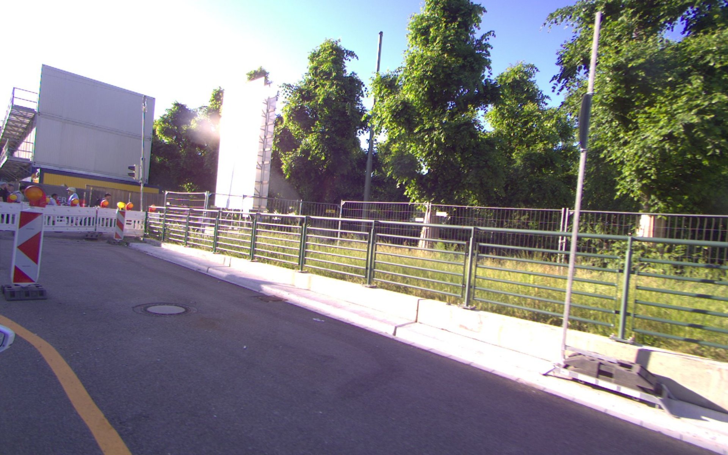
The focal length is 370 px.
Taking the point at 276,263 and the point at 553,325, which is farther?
the point at 276,263

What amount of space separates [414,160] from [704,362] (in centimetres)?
1095

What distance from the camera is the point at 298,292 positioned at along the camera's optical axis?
25.3ft

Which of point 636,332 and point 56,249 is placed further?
point 56,249

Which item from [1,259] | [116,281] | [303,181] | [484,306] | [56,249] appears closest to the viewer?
[484,306]

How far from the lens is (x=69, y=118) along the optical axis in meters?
22.9

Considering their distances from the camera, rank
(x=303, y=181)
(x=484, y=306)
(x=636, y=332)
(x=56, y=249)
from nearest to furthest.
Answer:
(x=636, y=332), (x=484, y=306), (x=56, y=249), (x=303, y=181)

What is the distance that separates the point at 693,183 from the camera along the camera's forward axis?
33.3ft

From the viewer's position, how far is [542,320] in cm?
554

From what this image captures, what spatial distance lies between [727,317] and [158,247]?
1485cm

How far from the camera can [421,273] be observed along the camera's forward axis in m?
7.41

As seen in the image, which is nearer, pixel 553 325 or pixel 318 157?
pixel 553 325

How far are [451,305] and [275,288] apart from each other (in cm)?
373

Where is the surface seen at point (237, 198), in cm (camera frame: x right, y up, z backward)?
(-514, 153, -1494)

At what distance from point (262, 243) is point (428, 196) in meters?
6.82

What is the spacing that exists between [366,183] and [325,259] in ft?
29.1

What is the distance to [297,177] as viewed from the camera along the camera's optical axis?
17.9 meters

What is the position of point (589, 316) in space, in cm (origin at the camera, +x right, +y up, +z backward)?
(327, -110, -546)

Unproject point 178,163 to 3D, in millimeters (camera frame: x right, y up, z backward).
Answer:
(-14325, 5425, -28535)

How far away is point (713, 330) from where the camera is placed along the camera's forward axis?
13.1 ft

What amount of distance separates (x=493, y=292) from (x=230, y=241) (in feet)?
29.3

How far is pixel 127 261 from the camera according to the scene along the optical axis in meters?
10.0

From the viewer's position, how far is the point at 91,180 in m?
21.6
